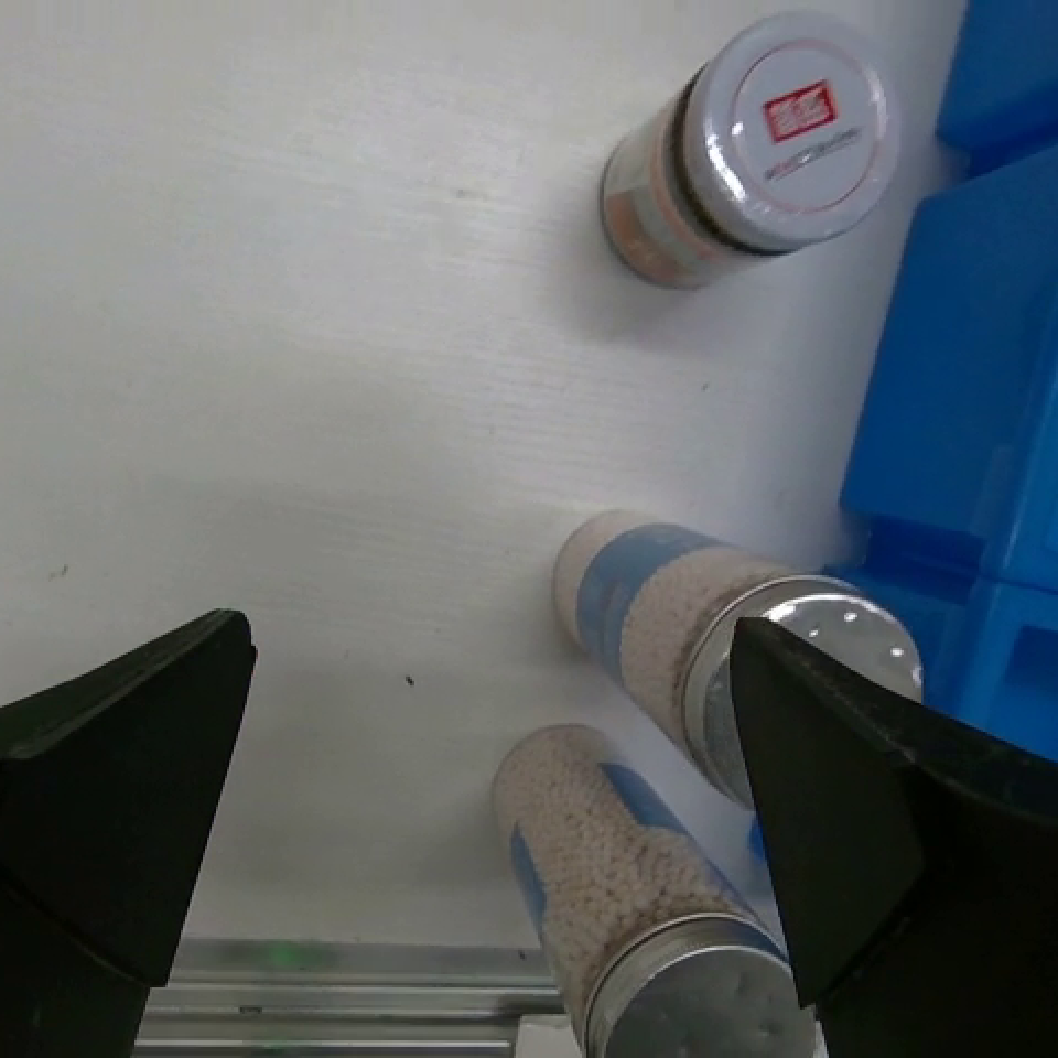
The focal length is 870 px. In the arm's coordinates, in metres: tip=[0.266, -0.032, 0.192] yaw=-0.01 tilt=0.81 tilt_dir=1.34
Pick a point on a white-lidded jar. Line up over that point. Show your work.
White-lidded jar: at (776, 148)
Going straight down, the gripper lands at: (400, 534)
Offset right in the image ~ 0.095 m
Offset up in the image ~ 0.114 m
Image right, in the arm's axes = (cos(yaw), sin(yaw)) = (cos(-0.01), sin(-0.01)) = (1.000, -0.010)
Image up, in the arm's axes = (-sin(yaw), cos(yaw)) = (0.010, 1.000)
Move = offset right * image right + offset up * image up = 0.095 * (1.000, -0.010) + 0.114 * (0.010, 1.000) = (0.096, 0.113) m
Target = tip + move = (0.266, -0.032) + (0.096, 0.113) = (0.362, 0.081) m
Distance to move = sqrt(0.096**2 + 0.113**2) = 0.148 m
Lined up before the move (within 0.02 m)? 0.148 >= 0.02, so no
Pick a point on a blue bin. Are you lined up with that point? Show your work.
Blue bin: at (1050, 428)
Going straight down, the gripper lands at: (400, 534)
Offset right in the image ~ 0.175 m
Offset up in the image ~ 0.038 m
Image right, in the arm's axes = (cos(yaw), sin(yaw)) = (cos(-0.01), sin(-0.01)) = (1.000, -0.010)
Image up, in the arm's axes = (-sin(yaw), cos(yaw)) = (0.010, 1.000)
Move = offset right * image right + offset up * image up = 0.175 * (1.000, -0.010) + 0.038 * (0.010, 1.000) = (0.175, 0.036) m
Target = tip + move = (0.266, -0.032) + (0.175, 0.036) = (0.441, 0.004) m
Distance to move = sqrt(0.175**2 + 0.036**2) = 0.179 m
Lined up (within 0.02 m)? 0.179 >= 0.02, so no
